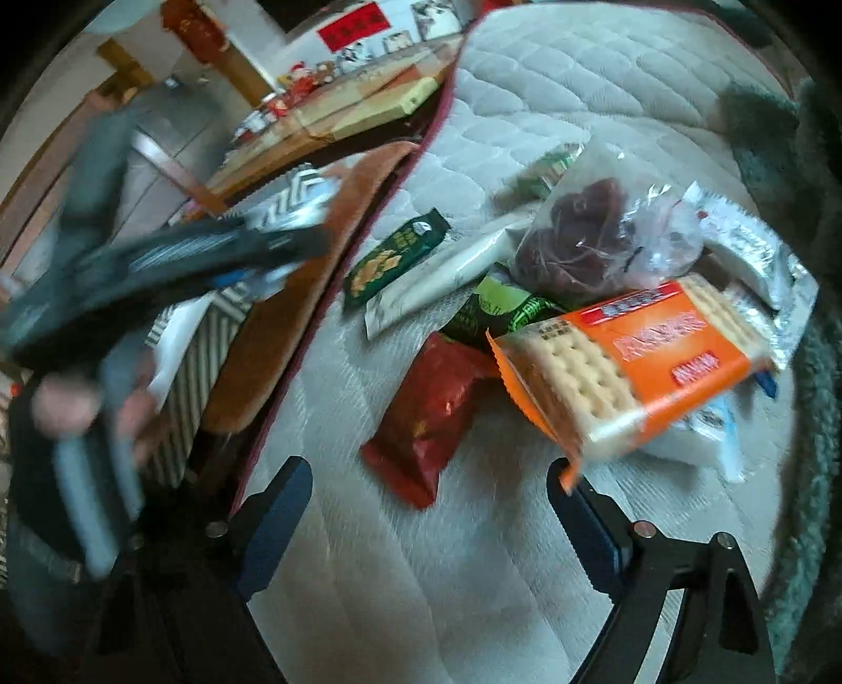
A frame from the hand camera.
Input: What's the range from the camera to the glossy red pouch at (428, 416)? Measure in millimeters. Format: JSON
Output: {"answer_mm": 138}
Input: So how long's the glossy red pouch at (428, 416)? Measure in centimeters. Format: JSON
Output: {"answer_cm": 8}
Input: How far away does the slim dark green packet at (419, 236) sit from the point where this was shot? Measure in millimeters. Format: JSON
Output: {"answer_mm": 212}
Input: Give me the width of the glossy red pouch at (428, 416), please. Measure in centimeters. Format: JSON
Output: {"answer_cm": 4}
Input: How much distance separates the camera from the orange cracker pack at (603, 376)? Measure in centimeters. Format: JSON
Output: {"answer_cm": 10}
